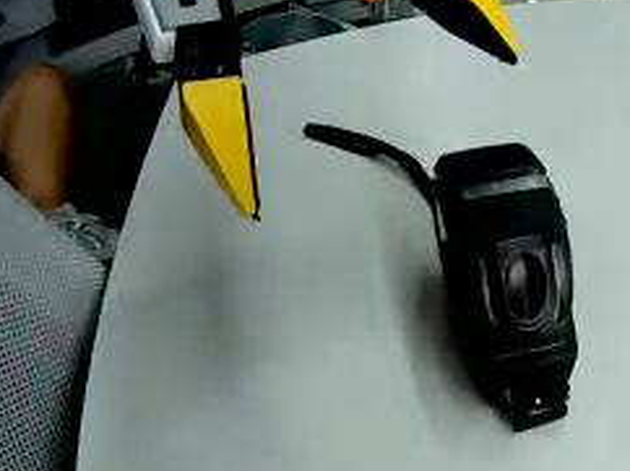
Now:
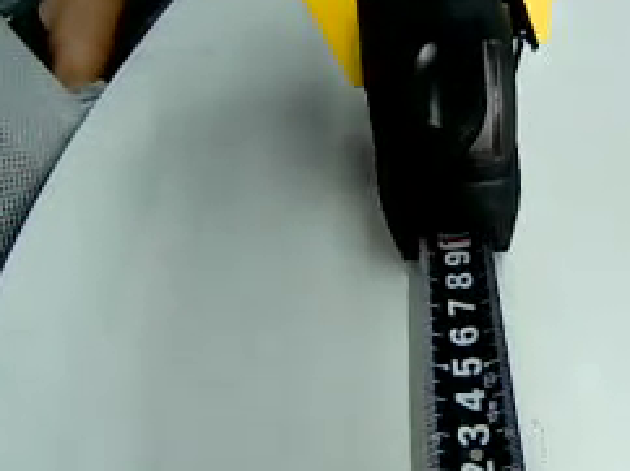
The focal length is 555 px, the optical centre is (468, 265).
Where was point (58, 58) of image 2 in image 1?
[21, 183]
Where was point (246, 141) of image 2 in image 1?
[290, 300]
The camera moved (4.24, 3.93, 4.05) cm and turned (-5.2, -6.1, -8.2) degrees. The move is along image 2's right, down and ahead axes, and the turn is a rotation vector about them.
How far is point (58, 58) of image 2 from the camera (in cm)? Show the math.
Same point in image 1: (21, 183)
Lens distortion: too large to triangulate
Estimated depth ≈ 65.3 cm
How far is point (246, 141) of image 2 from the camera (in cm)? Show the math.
Same point in image 1: (290, 300)
Lens distortion: too large to triangulate
Estimated depth ≈ 23.8 cm
